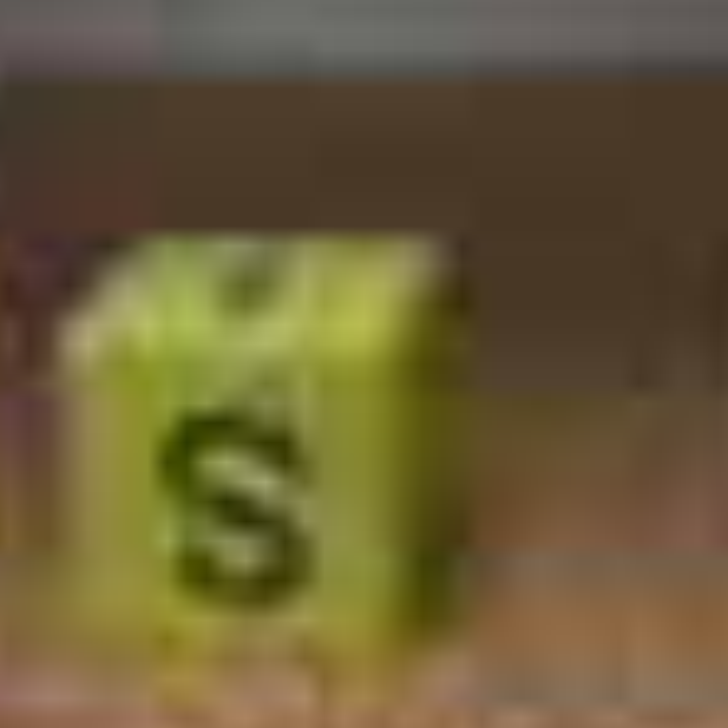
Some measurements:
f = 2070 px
closer: the yellow block @ (x=245, y=442) or the surface at (x=600, y=501): The yellow block @ (x=245, y=442).
closer: the surface at (x=364, y=580) or the surface at (x=108, y=186): The surface at (x=364, y=580).
closer: the surface at (x=698, y=403) or the surface at (x=285, y=600): The surface at (x=285, y=600).
closer: the surface at (x=285, y=639) or the surface at (x=423, y=88): The surface at (x=285, y=639).
the yellow block @ (x=245, y=442) → the surface at (x=423, y=88) length: 26.1 cm.
distance between the surface at (x=108, y=186) and the surface at (x=285, y=639): 19.2 cm.
